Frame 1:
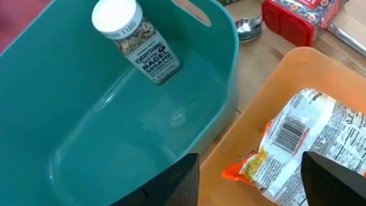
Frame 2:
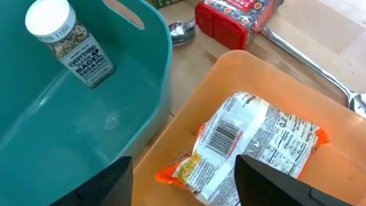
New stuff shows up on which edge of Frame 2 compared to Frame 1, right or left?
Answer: Right
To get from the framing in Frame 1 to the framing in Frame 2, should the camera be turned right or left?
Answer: Right
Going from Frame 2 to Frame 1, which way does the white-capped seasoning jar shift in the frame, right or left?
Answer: Right
